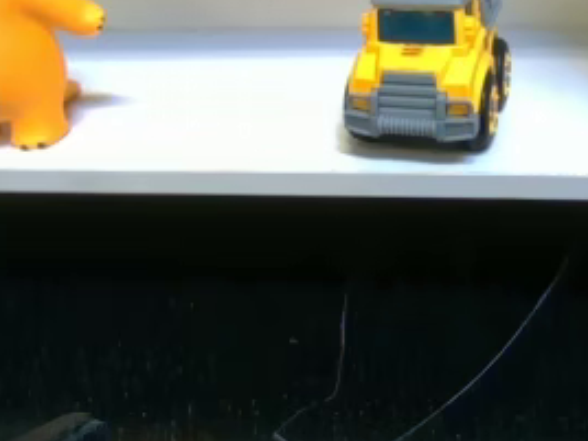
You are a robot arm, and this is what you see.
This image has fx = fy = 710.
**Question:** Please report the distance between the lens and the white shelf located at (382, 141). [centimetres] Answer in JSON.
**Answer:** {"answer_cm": 32.0}

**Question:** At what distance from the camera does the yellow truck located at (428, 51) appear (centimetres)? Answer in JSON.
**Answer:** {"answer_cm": 29.5}

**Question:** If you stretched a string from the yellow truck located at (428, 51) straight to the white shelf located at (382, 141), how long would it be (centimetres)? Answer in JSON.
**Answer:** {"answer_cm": 4.6}

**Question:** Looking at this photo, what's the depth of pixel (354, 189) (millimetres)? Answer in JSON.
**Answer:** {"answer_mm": 305}

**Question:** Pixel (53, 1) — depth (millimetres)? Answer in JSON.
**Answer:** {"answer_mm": 338}

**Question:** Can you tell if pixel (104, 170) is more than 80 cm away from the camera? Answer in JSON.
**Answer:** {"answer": false}

